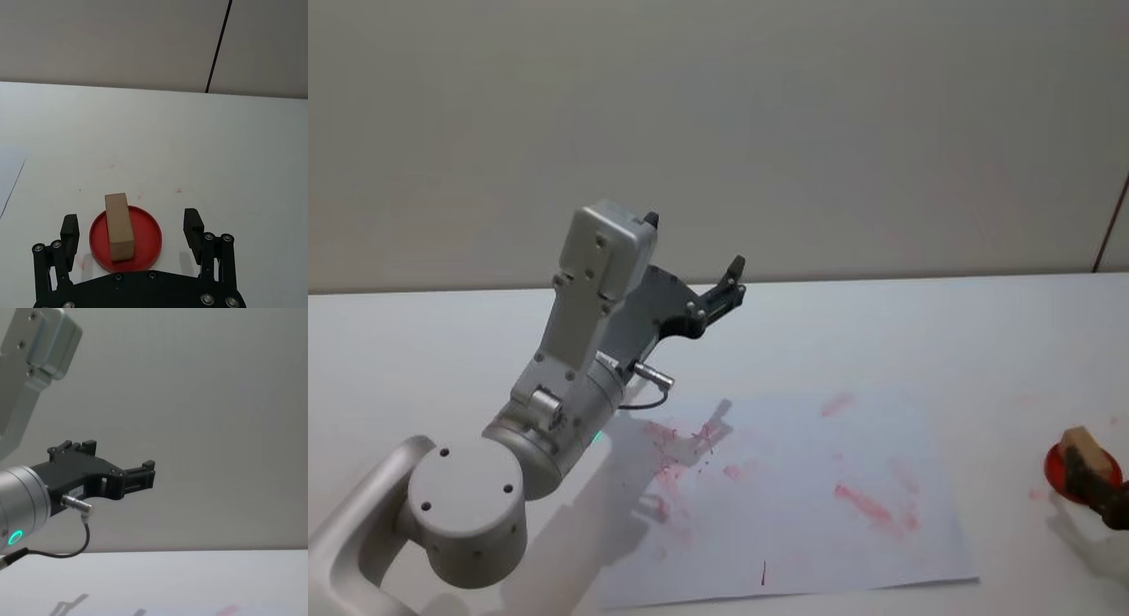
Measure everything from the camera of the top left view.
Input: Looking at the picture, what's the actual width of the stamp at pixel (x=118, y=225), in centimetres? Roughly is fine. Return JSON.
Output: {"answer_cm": 2}
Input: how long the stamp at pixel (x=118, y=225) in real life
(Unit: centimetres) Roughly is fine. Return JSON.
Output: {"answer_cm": 6}
